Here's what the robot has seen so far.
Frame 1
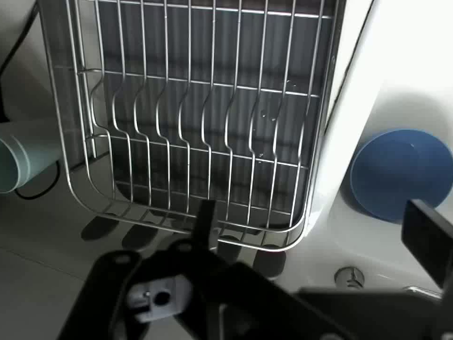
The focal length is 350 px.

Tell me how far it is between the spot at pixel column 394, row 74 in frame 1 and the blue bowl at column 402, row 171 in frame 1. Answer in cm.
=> 17.9
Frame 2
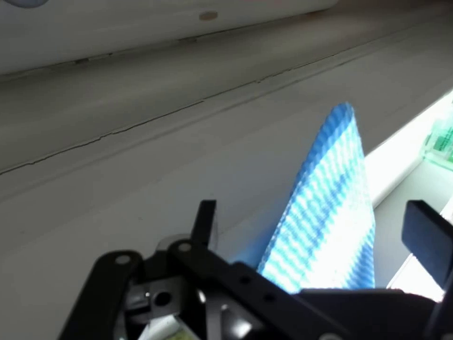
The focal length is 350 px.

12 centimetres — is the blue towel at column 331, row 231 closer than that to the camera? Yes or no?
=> No.
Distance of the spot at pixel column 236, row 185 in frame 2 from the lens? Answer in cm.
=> 25.5
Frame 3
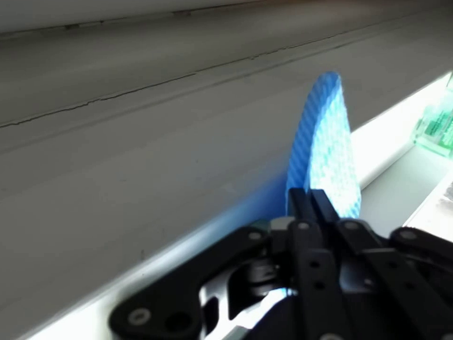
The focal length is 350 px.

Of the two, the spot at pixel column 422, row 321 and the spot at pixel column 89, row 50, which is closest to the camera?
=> spot at pixel column 422, row 321
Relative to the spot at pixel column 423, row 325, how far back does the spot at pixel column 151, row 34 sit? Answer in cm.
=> 28.4
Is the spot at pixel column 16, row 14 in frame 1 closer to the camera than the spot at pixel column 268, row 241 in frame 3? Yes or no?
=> No.
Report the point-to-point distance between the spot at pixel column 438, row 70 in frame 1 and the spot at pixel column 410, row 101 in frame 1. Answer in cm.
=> 6.4
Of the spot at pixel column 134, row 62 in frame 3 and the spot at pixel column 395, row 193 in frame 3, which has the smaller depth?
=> spot at pixel column 134, row 62 in frame 3
